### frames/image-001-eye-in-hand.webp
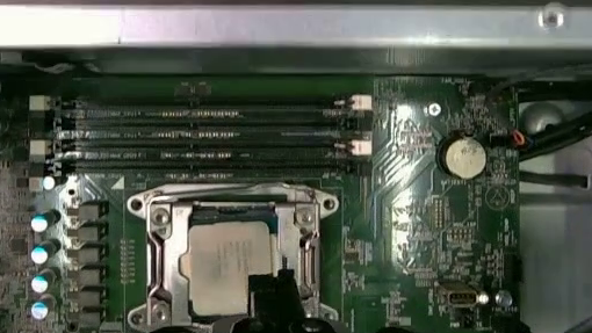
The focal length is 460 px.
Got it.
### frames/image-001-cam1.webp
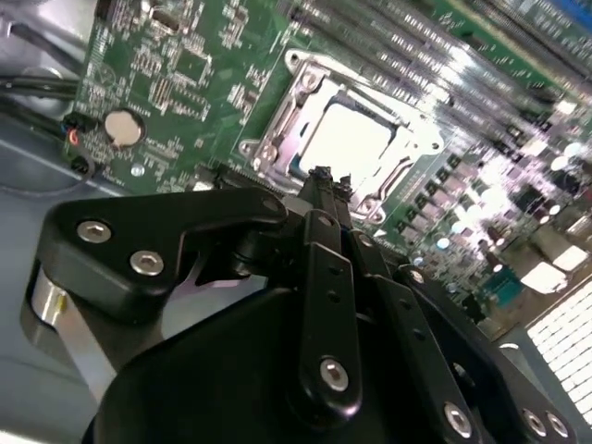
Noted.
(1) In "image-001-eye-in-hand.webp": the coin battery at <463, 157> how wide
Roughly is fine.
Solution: 23 millimetres
